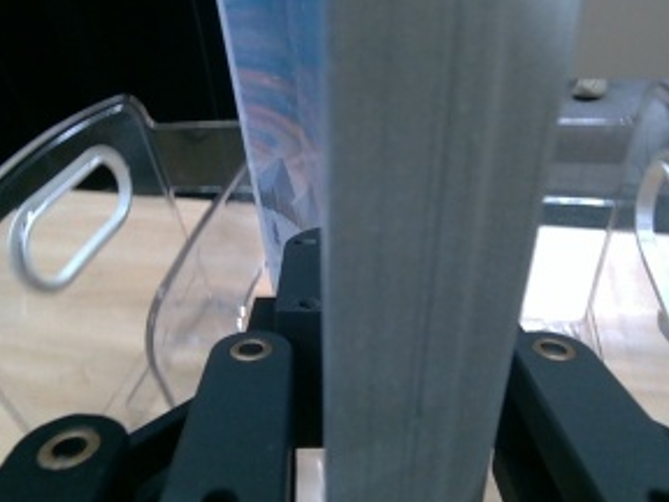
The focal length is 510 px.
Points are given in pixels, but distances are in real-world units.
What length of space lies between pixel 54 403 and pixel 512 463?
296 mm

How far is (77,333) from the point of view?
33.9 cm

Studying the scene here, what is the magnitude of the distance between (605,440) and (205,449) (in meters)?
0.045

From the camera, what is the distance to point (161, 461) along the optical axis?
0.067 m

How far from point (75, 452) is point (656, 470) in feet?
0.212

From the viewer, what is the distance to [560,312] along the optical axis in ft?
0.967

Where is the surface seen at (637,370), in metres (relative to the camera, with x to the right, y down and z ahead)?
(0.156, 0.061, 0.260)

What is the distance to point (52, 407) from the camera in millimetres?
291

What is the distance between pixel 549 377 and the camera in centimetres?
6.8

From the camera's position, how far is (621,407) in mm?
62

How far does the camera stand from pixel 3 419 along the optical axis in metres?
0.289

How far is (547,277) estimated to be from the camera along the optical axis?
1.046 ft

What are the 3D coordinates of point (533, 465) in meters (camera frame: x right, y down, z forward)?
(0.027, 0.030, 0.070)

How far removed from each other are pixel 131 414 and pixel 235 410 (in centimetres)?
24.9

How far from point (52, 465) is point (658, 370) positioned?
0.285m

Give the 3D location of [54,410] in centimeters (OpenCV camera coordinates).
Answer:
(-16.1, 9.1, 28.8)

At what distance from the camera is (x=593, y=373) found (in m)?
0.069

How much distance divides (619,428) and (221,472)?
0.045 m
